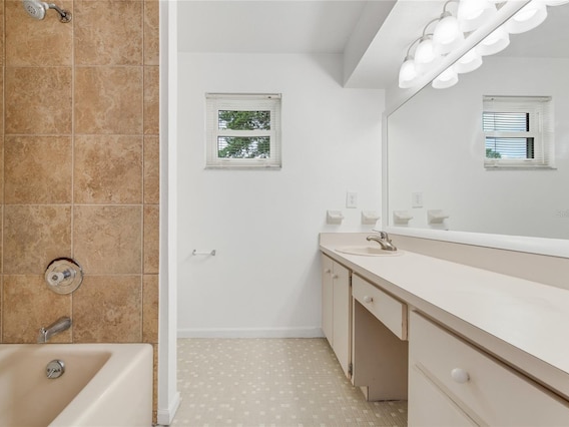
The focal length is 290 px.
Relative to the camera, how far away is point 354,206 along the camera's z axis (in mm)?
2318

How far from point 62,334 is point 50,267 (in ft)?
0.99

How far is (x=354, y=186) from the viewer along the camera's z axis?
232 centimetres

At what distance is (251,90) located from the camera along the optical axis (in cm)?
228

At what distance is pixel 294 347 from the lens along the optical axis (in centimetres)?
211

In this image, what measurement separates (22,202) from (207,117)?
141 centimetres

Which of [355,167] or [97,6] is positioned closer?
[97,6]

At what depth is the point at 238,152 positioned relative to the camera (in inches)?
91.5

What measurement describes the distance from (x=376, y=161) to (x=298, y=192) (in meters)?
0.68

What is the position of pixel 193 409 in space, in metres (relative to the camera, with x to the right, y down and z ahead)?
(-0.45, 0.98, 1.41)

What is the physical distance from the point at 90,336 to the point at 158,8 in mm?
1490

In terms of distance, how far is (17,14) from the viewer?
1215 millimetres

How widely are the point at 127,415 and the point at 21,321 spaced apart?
2.27 ft

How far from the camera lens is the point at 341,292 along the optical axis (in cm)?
171

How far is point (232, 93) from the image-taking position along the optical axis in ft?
7.43

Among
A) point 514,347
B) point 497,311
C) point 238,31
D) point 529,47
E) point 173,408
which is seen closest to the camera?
point 514,347

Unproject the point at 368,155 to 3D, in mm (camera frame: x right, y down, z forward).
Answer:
(665, -462, 2333)

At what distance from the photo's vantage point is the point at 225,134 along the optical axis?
231 centimetres

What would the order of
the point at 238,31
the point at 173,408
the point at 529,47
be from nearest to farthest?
the point at 529,47 < the point at 173,408 < the point at 238,31

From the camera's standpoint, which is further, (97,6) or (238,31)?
(238,31)

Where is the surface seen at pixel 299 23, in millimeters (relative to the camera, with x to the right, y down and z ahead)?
(95, -1300, 1968)

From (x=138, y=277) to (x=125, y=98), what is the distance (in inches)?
31.6

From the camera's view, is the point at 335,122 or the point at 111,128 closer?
the point at 111,128
